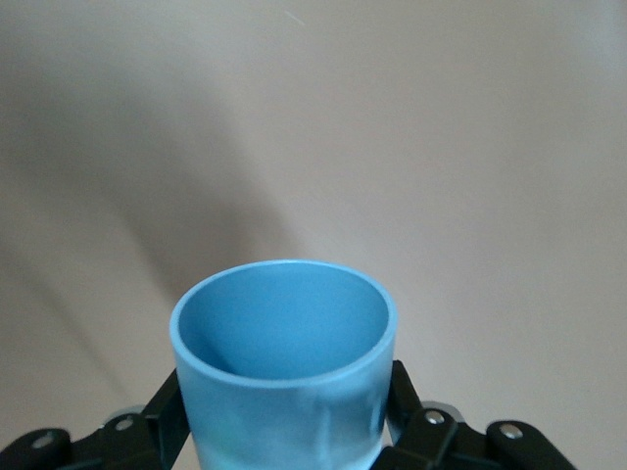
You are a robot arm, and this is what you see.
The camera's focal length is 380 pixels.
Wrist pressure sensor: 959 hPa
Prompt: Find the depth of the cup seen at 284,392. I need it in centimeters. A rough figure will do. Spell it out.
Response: ten centimetres

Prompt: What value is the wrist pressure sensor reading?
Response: The wrist pressure sensor reads 959 hPa.

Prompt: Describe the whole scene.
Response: A light blue cup sits between two black gripper fingers at the bottom of the photo. Behind it is a plain, greyish-beige surface with soft shadows on the left.

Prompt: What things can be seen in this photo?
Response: A blue cup, the black gripper fingers and a plain pale surface are in view.

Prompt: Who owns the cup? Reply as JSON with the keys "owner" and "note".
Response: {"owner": null, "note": "The photo doesn't show who owns the cup, so I can't tell."}

